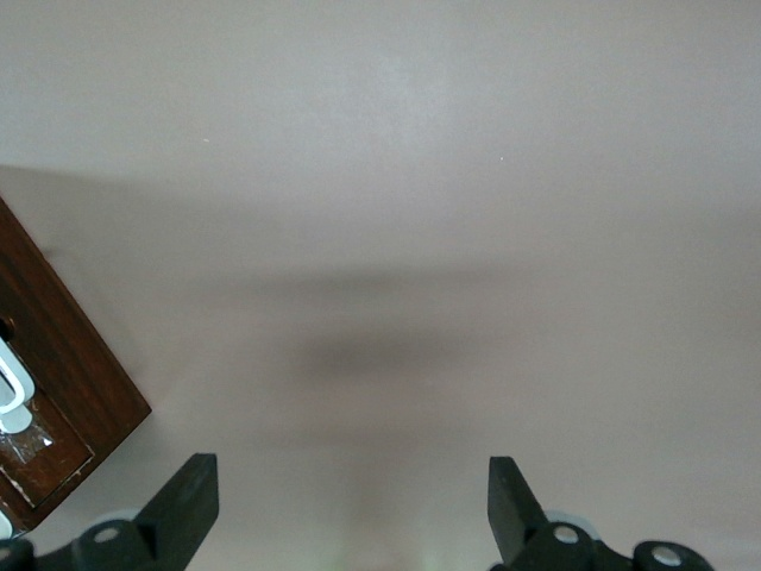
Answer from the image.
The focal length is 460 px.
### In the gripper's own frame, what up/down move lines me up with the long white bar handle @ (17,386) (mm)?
80mm down

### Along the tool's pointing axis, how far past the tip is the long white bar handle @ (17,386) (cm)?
25.9cm

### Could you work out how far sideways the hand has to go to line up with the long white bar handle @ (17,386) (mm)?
330mm left

